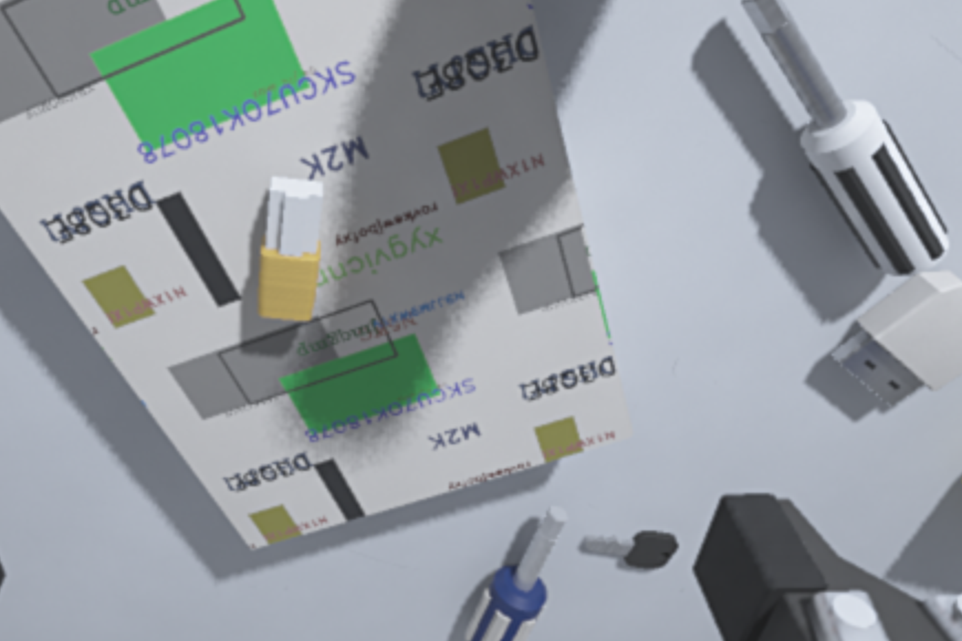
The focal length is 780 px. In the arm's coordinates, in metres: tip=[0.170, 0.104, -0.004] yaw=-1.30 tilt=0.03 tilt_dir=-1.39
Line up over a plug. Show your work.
Plug: pixel (290, 250)
Where the gripper would land: (340, 236)
Error right in the picture: about -0.012 m
Error up in the picture: about 0.002 m
Picture right, in the arm's axes = (cos(yaw), sin(yaw)) = (cos(-1.30), sin(-1.30)) = (0.267, -0.964)
Picture up, in the arm's axes = (-sin(yaw), cos(yaw)) = (0.964, 0.267)
Move = error right * picture right + error up * picture up = -0.012 * (0.267, -0.964) + 0.002 * (0.964, 0.267) = (-0.001, 0.012) m
New position = tip + move = (0.170, 0.104) + (-0.001, 0.012) = (0.169, 0.116) m
Distance to move = sqrt((-0.001)^2 + 0.012^2) = 0.012 m
Lined up already (within 0.02 m)? 0.012 < 0.02, so yes
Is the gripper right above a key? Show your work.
Key: pixel (638, 549)
Where the gripper would land: (340, 236)
Error right in the picture: about 0.114 m
Error up in the picture: about -0.152 m
Picture right, in the arm's axes = (cos(yaw), sin(yaw)) = (cos(-1.30), sin(-1.30)) = (0.267, -0.964)
Picture up, in the arm's axes = (-sin(yaw), cos(yaw)) = (0.964, 0.267)
Move = error right * picture right + error up * picture up = 0.114 * (0.267, -0.964) + (-0.152) * (0.964, 0.267) = (-0.116, -0.150) m
New position = tip + move = (0.170, 0.104) + (-0.116, -0.150) = (0.054, -0.046) m
Distance to move = sqrt((-0.116)^2 + (-0.150)^2) = 0.190 m
Lined up (within 0.02 m)? 0.190 >= 0.02, so no
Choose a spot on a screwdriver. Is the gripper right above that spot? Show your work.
Screwdriver: pixel (852, 151)
Where the gripper would land: (340, 236)
Error right in the picture: about 0.127 m
Error up in the picture: about 0.015 m
Picture right, in the arm's axes = (cos(yaw), sin(yaw)) = (cos(-1.30), sin(-1.30)) = (0.267, -0.964)
Picture up, in the arm's axes = (-sin(yaw), cos(yaw)) = (0.964, 0.267)
Move = error right * picture right + error up * picture up = 0.127 * (0.267, -0.964) + 0.015 * (0.964, 0.267) = (0.048, -0.118) m
New position = tip + move = (0.170, 0.104) + (0.048, -0.118) = (0.218, -0.014) m
Distance to move = sqrt(0.048^2 + (-0.118)^2) = 0.127 m
Lined up (within 0.02 m)? 0.127 >= 0.02, so no
